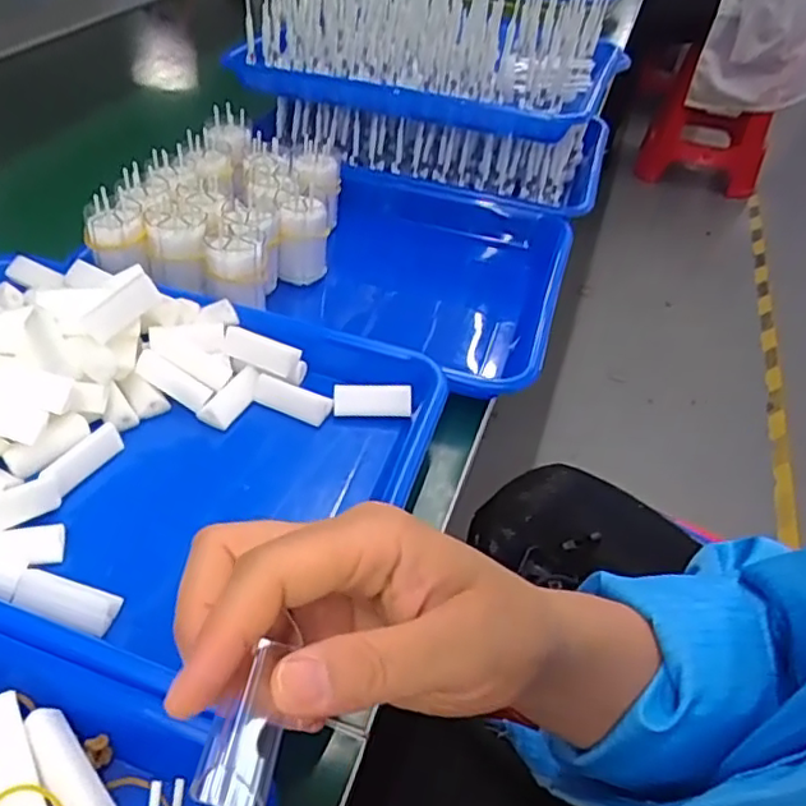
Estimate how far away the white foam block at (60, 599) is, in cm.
32.0
